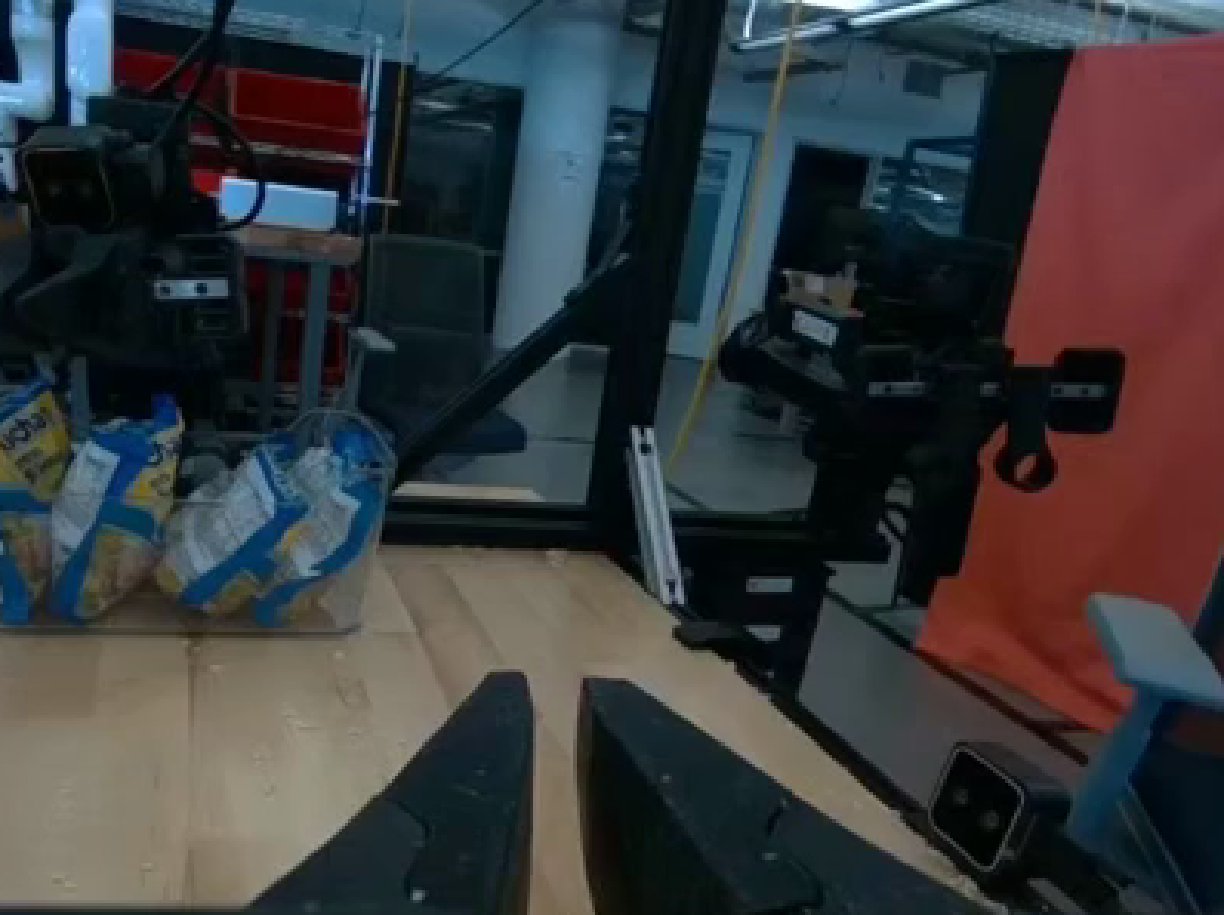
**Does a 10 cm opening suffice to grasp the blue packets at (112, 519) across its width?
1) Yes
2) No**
1) Yes

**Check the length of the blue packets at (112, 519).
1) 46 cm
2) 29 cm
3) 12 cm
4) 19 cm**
3) 12 cm

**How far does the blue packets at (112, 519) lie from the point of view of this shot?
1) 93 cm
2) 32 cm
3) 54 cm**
3) 54 cm

